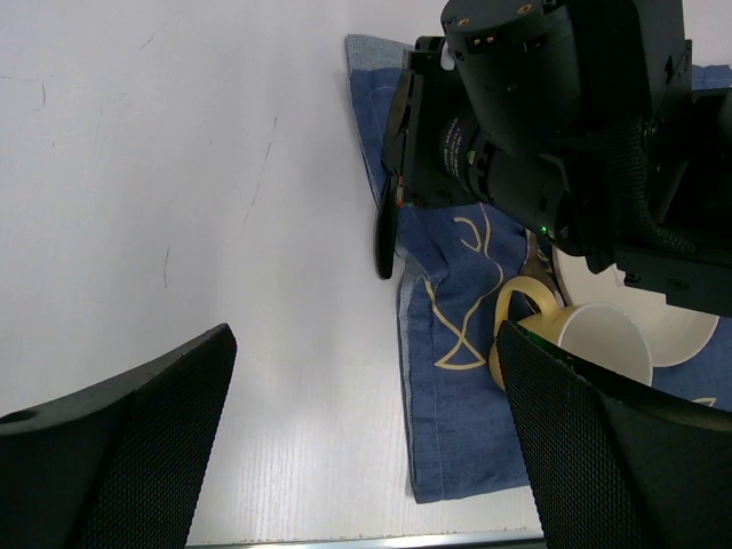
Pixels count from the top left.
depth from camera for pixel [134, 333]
30.8 centimetres
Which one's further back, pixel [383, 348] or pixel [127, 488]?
Pixel [383, 348]
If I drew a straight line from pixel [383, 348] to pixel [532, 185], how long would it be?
20.3 centimetres
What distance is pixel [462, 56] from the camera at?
15.1 centimetres
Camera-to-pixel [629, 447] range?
7.4 centimetres
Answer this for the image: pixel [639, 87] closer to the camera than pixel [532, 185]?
Yes
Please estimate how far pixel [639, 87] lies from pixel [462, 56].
5.6 centimetres
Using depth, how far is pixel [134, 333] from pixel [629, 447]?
31.2 centimetres
